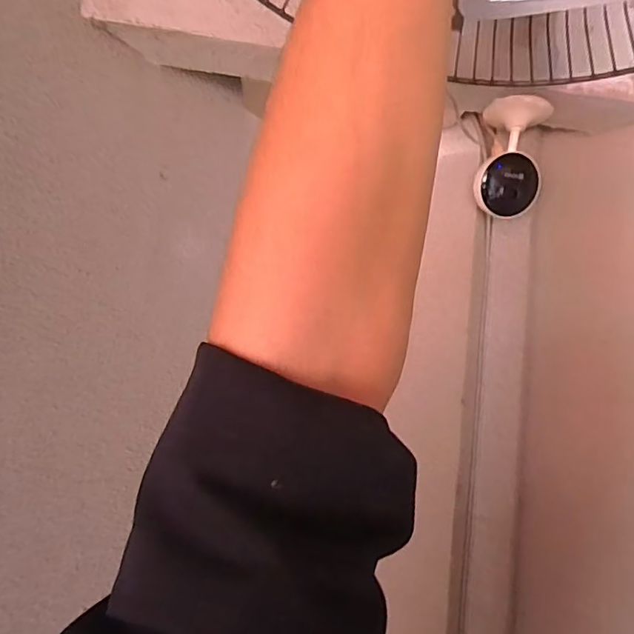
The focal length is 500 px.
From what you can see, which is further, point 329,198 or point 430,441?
point 430,441

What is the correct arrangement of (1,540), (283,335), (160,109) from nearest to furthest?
1. (283,335)
2. (1,540)
3. (160,109)

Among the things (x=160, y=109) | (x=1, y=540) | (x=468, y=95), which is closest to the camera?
(x=1, y=540)

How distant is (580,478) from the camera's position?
0.51 metres

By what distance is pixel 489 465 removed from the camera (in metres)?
0.54

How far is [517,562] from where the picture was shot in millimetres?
533

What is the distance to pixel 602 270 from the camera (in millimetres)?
503

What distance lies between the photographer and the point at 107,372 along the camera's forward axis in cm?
38.3

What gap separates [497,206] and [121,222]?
0.35 metres

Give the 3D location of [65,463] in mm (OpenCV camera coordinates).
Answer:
(-183, 106, 366)

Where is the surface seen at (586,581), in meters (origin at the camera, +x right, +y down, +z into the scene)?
(0.267, 0.261, 0.498)

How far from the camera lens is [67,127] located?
405 mm

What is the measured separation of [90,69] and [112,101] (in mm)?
28

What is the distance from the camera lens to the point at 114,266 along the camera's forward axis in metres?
0.44

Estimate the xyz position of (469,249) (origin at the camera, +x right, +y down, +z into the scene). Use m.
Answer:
(0.162, -0.072, 0.533)

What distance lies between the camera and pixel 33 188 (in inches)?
15.20

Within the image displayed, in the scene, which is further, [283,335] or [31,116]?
[31,116]

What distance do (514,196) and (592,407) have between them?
22.6 centimetres

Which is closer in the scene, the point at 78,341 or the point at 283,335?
the point at 283,335

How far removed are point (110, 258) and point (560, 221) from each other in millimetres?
444

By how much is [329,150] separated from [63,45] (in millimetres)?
356

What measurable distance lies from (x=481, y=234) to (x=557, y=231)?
0.252 feet

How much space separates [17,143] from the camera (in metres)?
0.38
